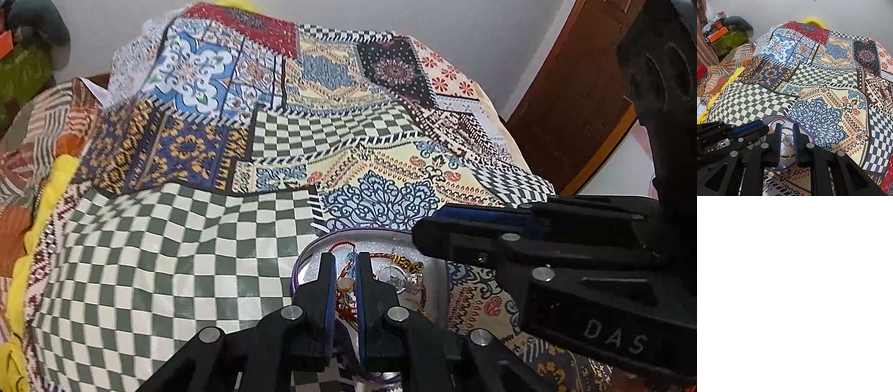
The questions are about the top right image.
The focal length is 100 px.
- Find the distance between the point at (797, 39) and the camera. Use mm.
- 368 mm
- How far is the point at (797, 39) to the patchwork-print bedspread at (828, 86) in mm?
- 263 mm
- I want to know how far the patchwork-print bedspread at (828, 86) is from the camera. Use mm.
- 237 mm
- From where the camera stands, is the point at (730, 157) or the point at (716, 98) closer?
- the point at (730, 157)
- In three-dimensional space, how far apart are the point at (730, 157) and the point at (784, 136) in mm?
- 112 mm
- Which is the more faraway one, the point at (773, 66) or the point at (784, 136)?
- the point at (773, 66)
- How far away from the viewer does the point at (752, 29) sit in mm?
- 1141 mm
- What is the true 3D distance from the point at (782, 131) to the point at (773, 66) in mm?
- 257 mm
